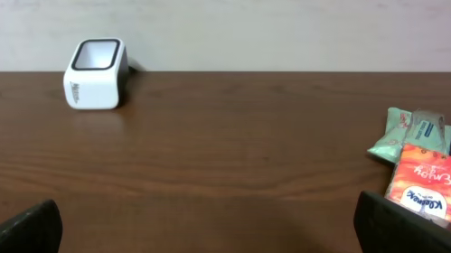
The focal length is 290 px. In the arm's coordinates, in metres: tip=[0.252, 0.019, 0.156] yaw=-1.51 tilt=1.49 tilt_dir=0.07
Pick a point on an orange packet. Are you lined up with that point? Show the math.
Orange packet: pixel (427, 182)
Going straight down, the gripper lands: below the image
Offset right in the image ≈ 0.216 m
Offset up in the image ≈ 0.154 m
Image right, in the arm's axes = (cos(yaw), sin(yaw)) = (cos(-1.51), sin(-1.51)) = (0.061, -0.998)
Image up, in the arm's axes = (-sin(yaw), cos(yaw)) = (0.998, 0.061)
Move = offset right × image right + offset up × image up = 0.216 × (0.061, -0.998) + 0.154 × (0.998, 0.061) = (0.167, -0.206) m
Target = tip + move = (0.252, 0.019) + (0.167, -0.206) = (0.419, -0.187) m
Length of the move = √(0.167² + (-0.206)²) = 0.265 m
Lined up (within 0.02 m)? 0.265 ≥ 0.02, so no
